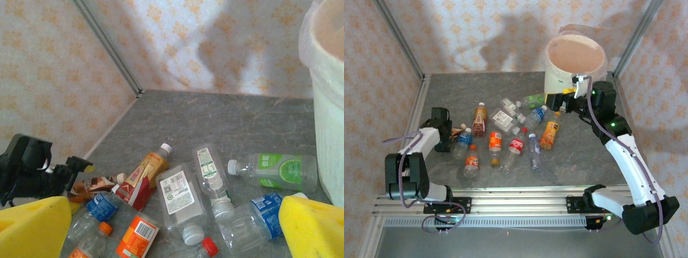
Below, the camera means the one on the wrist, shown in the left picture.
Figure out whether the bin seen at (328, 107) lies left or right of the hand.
Right

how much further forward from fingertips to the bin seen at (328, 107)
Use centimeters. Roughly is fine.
14 centimeters

